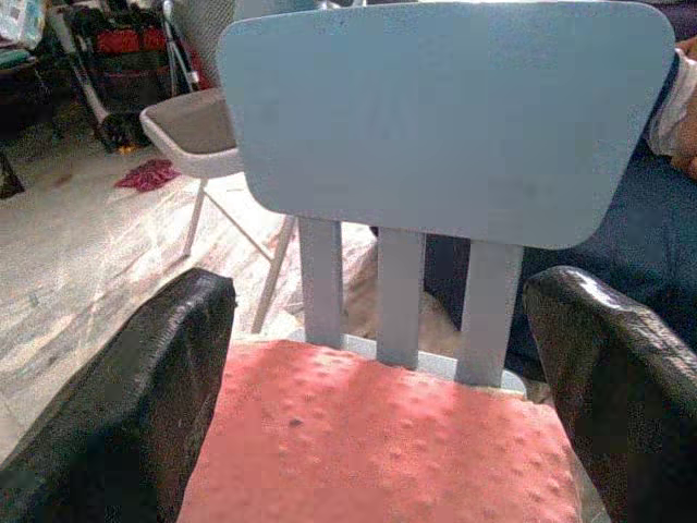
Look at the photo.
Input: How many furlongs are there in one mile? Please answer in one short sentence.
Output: There are eight furlongs in one mile.
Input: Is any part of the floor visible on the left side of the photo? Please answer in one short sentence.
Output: Yes, a pale floor is visible on the left side.
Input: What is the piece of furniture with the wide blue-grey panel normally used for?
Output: Sitting on
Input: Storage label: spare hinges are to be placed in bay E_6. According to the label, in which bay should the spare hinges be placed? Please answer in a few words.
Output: Bay E_6
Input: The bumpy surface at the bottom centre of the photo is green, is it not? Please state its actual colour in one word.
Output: Pink
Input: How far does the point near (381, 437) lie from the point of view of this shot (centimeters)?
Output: 34.1
